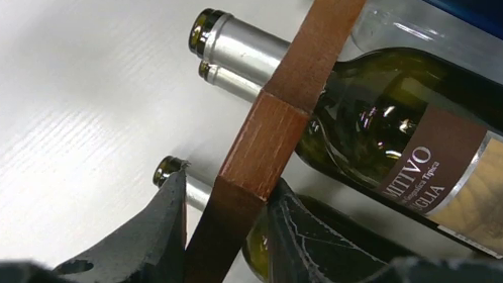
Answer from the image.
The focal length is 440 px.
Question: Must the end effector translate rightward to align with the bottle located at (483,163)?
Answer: Yes.

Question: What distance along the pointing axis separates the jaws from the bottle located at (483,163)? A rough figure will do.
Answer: 29 mm.

